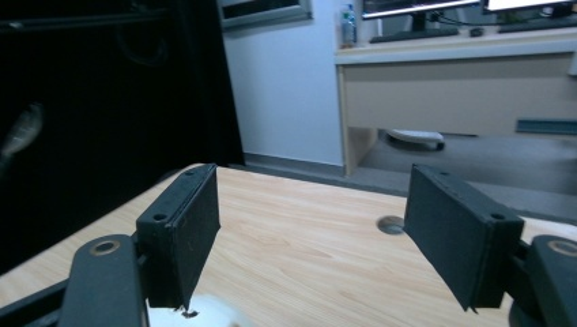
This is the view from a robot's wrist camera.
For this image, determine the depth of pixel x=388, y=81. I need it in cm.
~144.2 centimetres
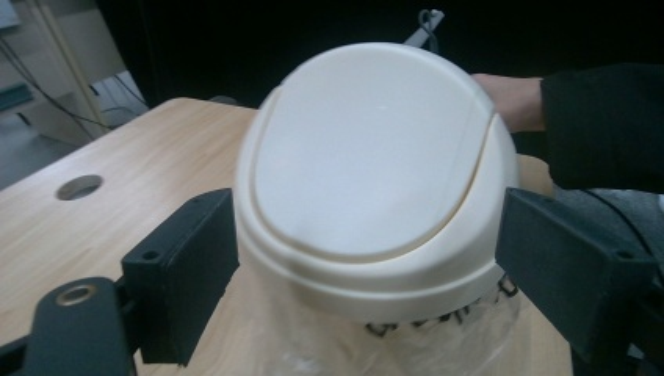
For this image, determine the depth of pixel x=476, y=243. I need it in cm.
~12.2 centimetres
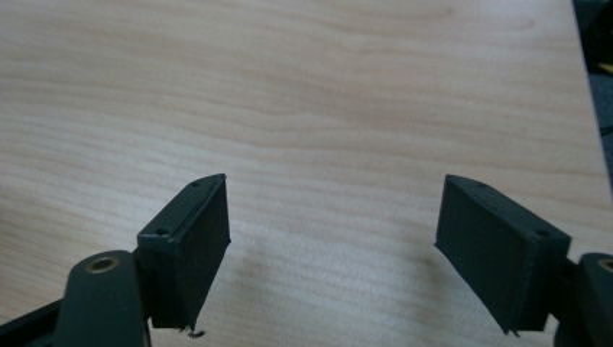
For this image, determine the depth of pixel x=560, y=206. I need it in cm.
~12.3 centimetres
